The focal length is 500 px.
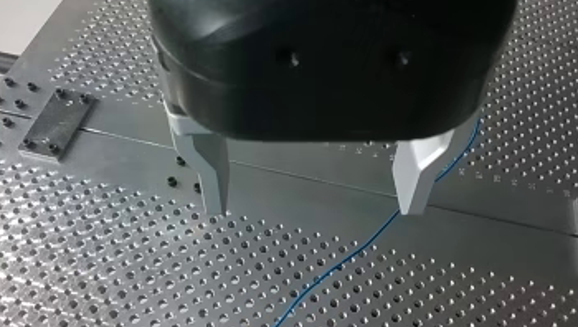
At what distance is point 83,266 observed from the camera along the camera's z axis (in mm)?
487

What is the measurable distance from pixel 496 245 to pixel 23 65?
604 millimetres

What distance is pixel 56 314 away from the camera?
45.6cm

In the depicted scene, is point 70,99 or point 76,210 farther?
point 70,99

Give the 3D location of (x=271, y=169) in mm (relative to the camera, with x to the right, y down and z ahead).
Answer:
(-20, 7, 574)

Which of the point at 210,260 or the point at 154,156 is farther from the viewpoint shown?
the point at 154,156

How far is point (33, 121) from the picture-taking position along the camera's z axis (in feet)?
1.918

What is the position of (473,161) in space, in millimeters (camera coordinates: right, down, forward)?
(217, -3, 601)

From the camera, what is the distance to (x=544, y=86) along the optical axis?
0.684 meters

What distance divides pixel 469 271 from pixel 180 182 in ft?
1.049

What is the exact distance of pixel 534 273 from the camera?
20.45 inches

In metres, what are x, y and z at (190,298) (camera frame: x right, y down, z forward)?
(-0.095, 0.130, 0.476)

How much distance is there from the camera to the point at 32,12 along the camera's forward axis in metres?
1.746

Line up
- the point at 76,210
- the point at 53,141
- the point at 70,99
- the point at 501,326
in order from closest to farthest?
the point at 501,326 < the point at 76,210 < the point at 53,141 < the point at 70,99

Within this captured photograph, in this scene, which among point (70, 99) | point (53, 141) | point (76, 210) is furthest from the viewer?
point (70, 99)

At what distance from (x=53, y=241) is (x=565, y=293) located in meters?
0.518

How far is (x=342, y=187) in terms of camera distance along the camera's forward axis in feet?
1.854

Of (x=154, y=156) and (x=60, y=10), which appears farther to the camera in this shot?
(x=60, y=10)

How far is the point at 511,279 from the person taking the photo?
51.3cm

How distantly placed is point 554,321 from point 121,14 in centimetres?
65.3

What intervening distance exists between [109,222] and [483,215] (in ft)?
1.318

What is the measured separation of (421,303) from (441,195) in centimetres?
13.4

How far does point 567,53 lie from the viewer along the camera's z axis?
0.729m
